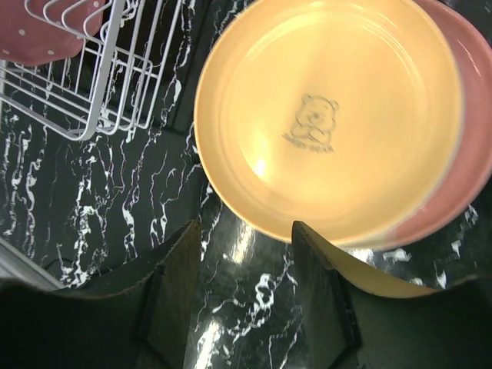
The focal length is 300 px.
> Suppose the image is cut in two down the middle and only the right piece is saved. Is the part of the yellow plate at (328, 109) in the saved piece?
yes
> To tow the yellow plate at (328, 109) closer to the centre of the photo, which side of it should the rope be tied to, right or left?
left
